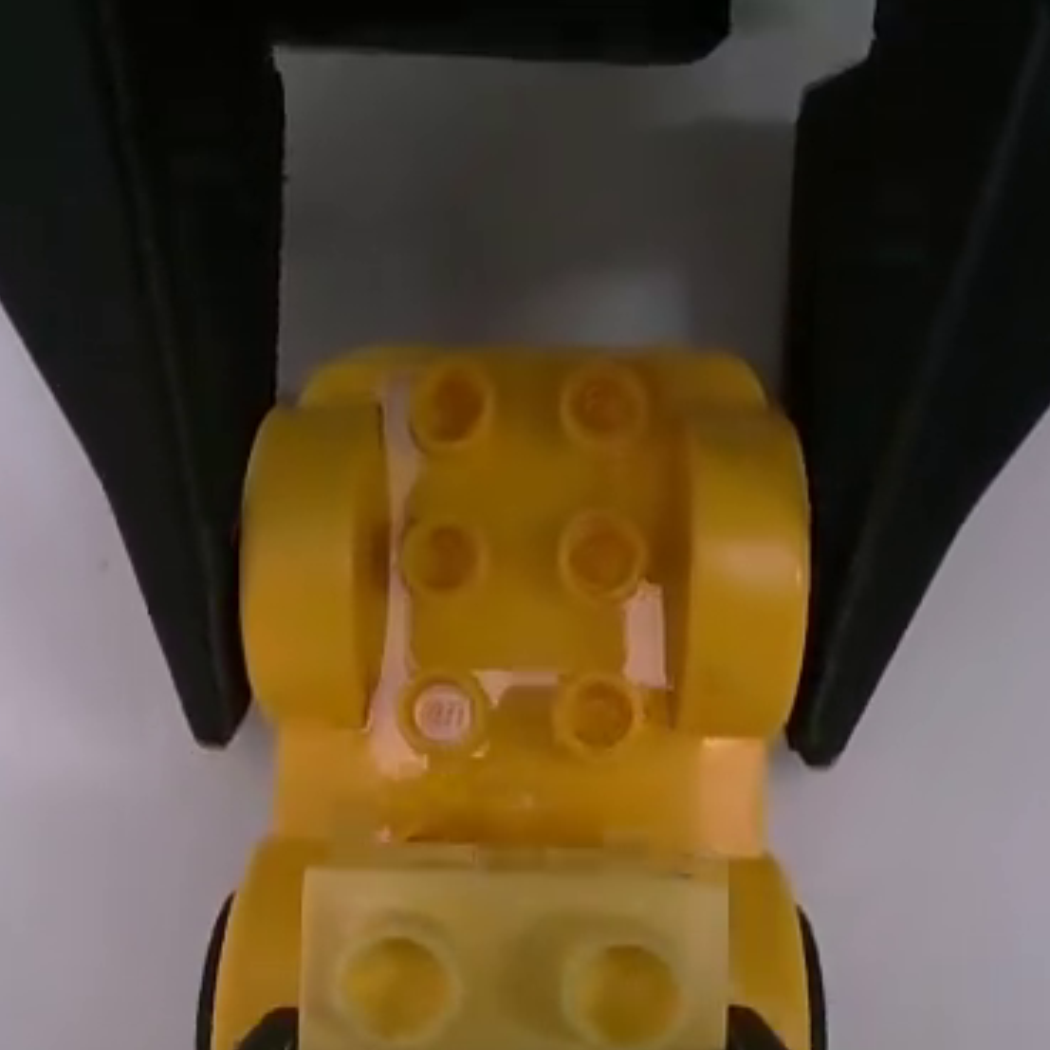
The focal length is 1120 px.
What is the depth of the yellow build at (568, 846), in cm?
11.6
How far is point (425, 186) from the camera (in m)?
0.142
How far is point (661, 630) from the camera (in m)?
0.110
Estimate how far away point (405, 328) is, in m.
0.140
